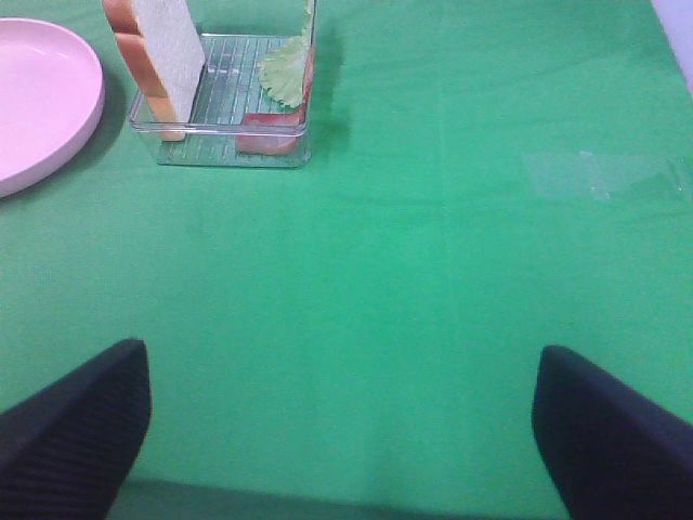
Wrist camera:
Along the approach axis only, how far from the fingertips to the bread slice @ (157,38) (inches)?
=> Roughly 12.8 inches.
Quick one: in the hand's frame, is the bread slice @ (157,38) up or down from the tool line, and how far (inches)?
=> Go 2.7 inches up.
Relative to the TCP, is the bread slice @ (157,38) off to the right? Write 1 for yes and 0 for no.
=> 0
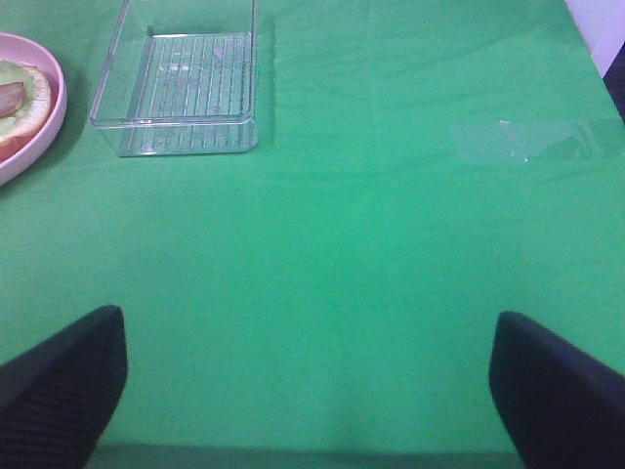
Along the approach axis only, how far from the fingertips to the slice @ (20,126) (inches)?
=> Roughly 12.9 inches.
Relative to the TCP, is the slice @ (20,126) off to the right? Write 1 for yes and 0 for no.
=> 0
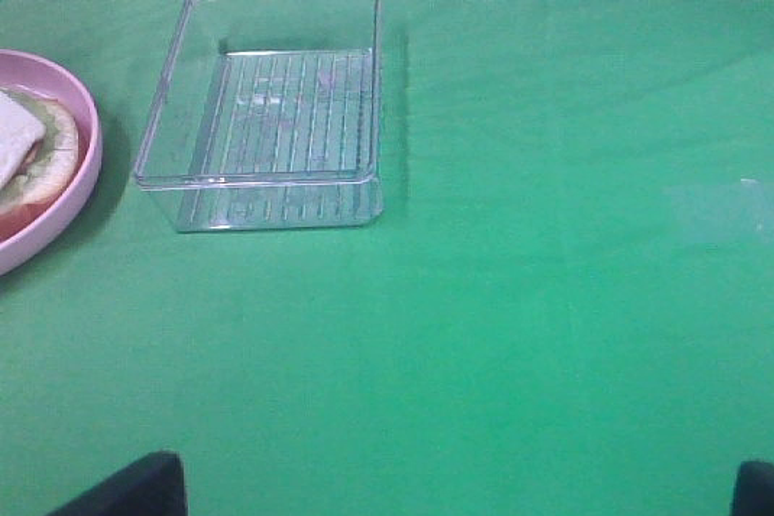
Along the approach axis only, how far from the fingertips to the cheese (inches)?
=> Roughly 14.2 inches.
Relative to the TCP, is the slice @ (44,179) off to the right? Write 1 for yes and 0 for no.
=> 0
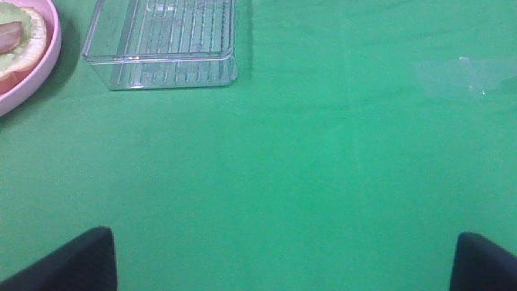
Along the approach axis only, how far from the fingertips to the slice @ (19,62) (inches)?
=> Roughly 12.9 inches.
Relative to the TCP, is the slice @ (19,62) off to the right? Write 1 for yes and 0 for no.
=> 0
